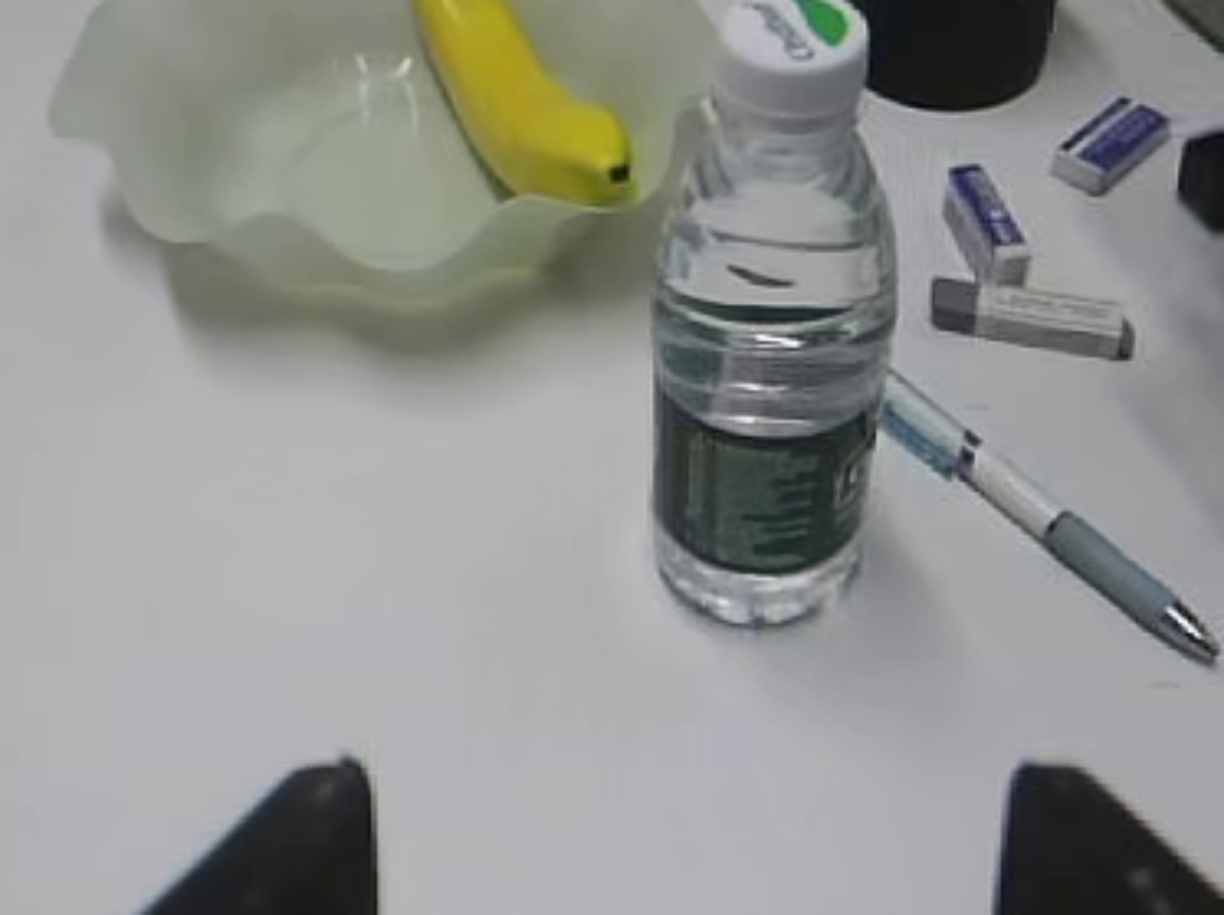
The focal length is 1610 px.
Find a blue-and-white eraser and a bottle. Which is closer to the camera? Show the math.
Blue-and-white eraser: pixel (1123, 136), depth: about 56.9 cm
Bottle: pixel (772, 293), depth: about 35.2 cm
Comparison: 35.2 < 56.9
Closer to the camera: bottle
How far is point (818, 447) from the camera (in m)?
0.381
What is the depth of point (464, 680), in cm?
42.4
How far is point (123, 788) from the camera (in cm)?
40.2
